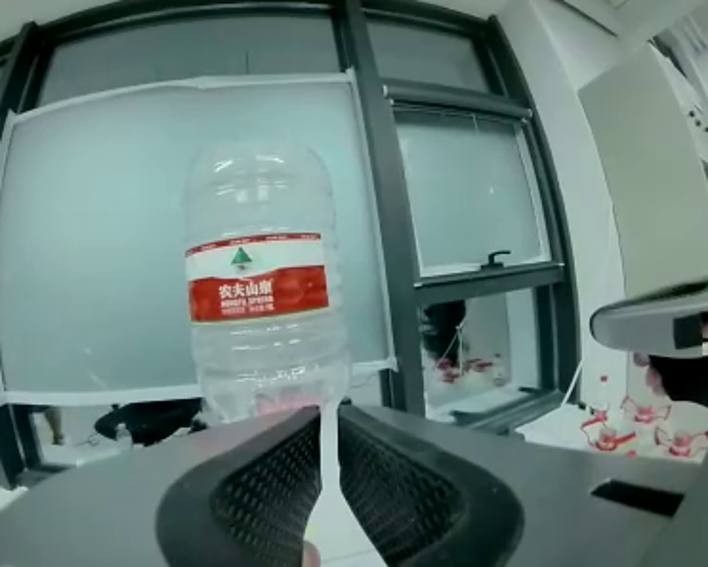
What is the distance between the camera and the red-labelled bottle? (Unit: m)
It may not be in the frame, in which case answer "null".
~0.327 metres

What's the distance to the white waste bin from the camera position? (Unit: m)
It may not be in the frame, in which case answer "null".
null

